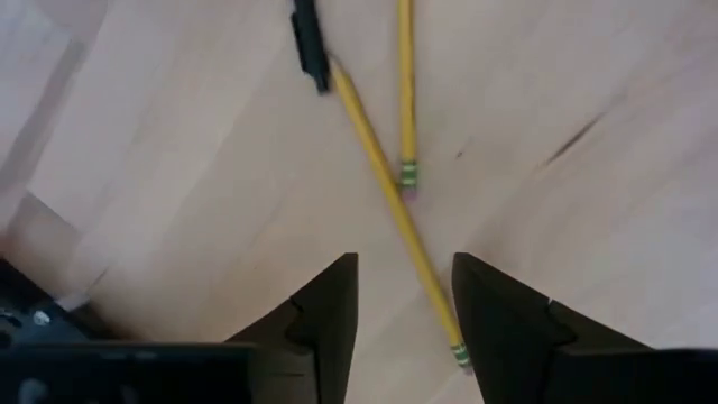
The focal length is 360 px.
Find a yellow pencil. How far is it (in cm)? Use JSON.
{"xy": [342, 82], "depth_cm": 18.1}
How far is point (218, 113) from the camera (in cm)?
20.1
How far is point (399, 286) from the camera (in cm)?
20.5
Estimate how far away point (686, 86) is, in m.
0.157
